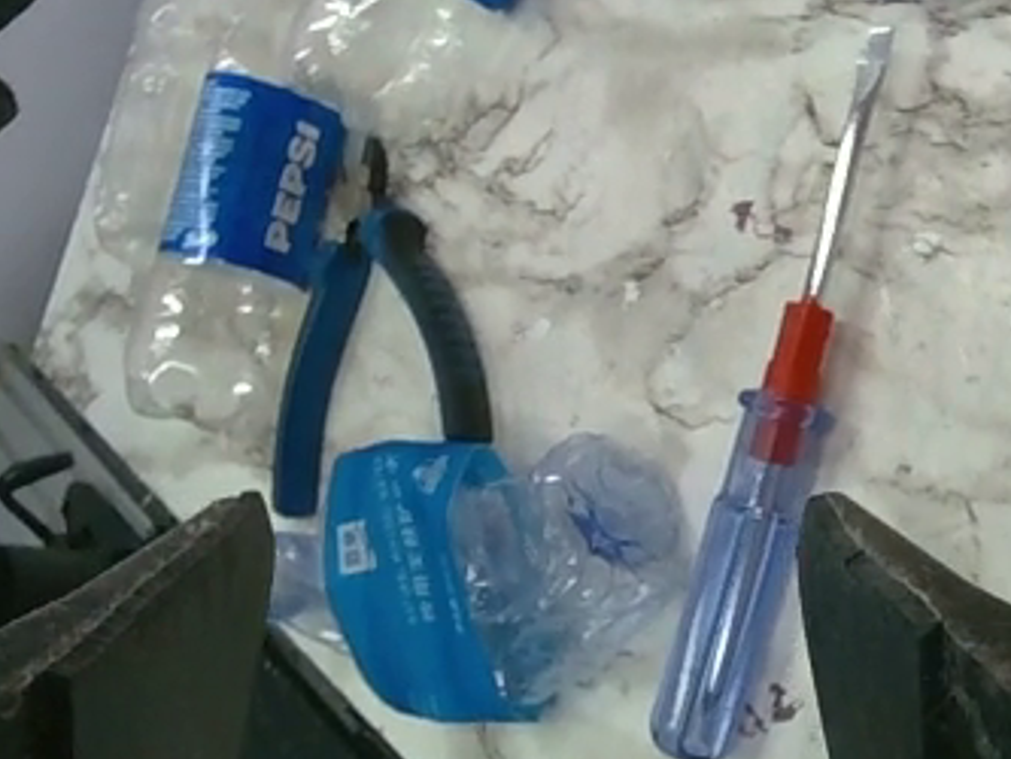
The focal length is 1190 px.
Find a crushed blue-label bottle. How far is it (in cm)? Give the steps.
Pixel: (268, 144)
Edge pixels: (182, 159), (329, 197)
Size in pixels = √((329 - 182)² + (197 - 159)²) = 152 px
Real size ≈ 6.0 cm
Distance from the camera = focal length × real size / size in pixels = 1190 × 6.0 / 152 = 47.0 cm
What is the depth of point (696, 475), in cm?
33.7
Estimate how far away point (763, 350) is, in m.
0.328
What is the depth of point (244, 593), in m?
0.137
